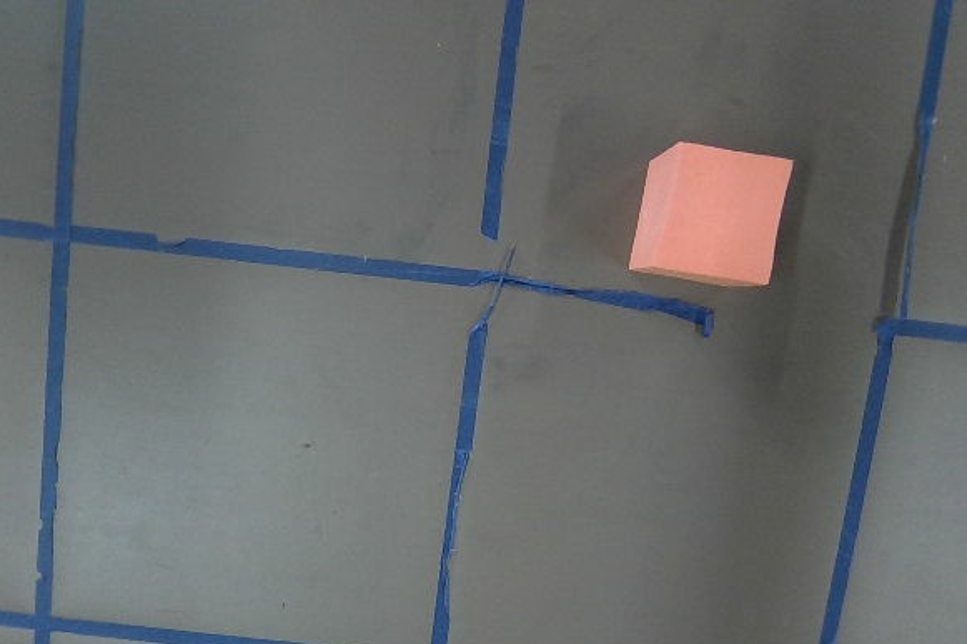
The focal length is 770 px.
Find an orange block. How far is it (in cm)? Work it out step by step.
Location: (708, 223)
Edge pixels: (642, 203), (777, 226)
Apparent size = √((777 − 642)² + (226 − 203)²) = 137 px
True size ≈ 7.3 cm
Depth = focal length × true size / apparent size = 770 × 7.3 / 137 = 41.0 cm
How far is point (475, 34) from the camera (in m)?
0.428
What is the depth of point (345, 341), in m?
0.451
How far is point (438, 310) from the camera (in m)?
0.449
